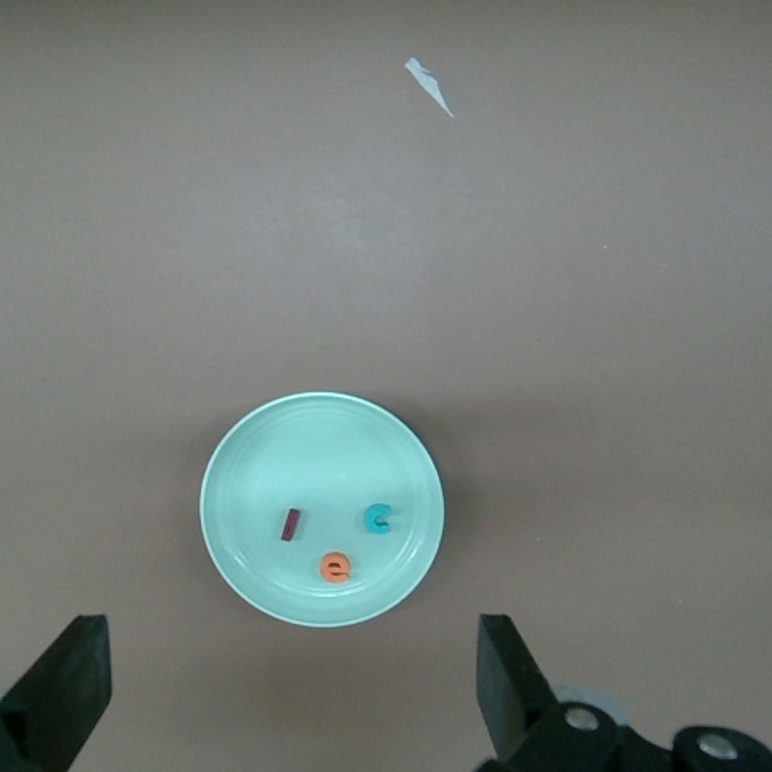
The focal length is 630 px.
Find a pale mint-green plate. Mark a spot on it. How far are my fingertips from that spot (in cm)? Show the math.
Where the fingertips would meet: pixel (295, 628), depth ≈ 16.4 cm
Pale mint-green plate: pixel (327, 457), depth ≈ 51.7 cm
Forward = object depth - fingertip depth = 51.7 - 16.4 = 35.3 cm
Right of the fingertips ≈ 0.4 cm
Down from the fingertips ≈ -0.9 cm
Total distance = sqrt(forward^2 + right^2 + down^2) = sqrt(35.3^2 + 0.4^2 + (-0.9)^2) = 35.3 cm
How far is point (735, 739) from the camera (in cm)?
9.6
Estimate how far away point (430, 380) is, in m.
0.511
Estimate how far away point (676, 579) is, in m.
0.523
